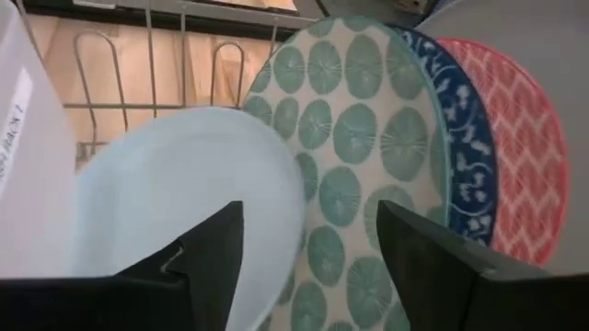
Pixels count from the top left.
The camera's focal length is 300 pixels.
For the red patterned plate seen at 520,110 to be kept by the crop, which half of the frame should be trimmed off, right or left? left
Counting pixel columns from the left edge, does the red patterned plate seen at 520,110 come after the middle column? yes
